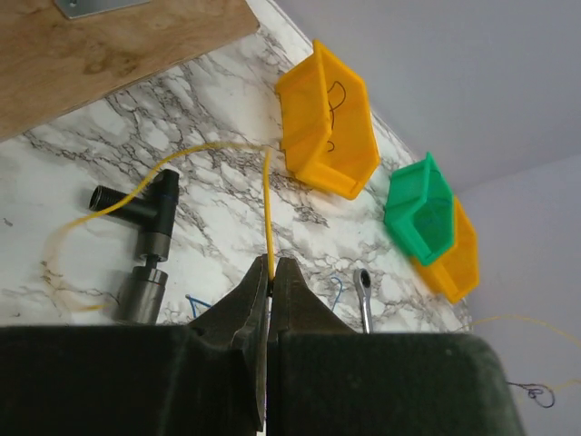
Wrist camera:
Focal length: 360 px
whats closer to the camera point (546, 397) or point (208, 89)
Answer:
point (208, 89)
whats closer to the camera point (89, 55) or point (243, 264)
Answer:
point (89, 55)
whats closer to the camera point (530, 141) or point (200, 66)
Answer:
point (200, 66)
What's the distance to point (127, 283) from the camera position in inches? No need to be exact. Just the number.
Answer:
10
If you stretched a string from point (546, 397) straight to point (530, 141), how long would it be in inches? No need to be exact. Just the number.
Answer:
22
